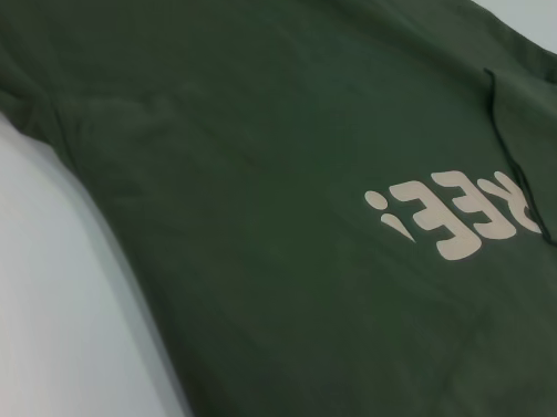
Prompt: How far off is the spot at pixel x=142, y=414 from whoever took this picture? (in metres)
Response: 0.218 metres

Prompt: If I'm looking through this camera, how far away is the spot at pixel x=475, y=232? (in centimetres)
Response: 37.4 centimetres

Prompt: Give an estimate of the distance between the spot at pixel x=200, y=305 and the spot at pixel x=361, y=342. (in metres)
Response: 0.070 metres

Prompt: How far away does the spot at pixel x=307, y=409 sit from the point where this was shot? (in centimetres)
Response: 24.3 centimetres

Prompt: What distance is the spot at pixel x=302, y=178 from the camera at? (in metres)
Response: 0.340 metres

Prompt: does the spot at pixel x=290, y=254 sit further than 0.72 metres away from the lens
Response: Nope

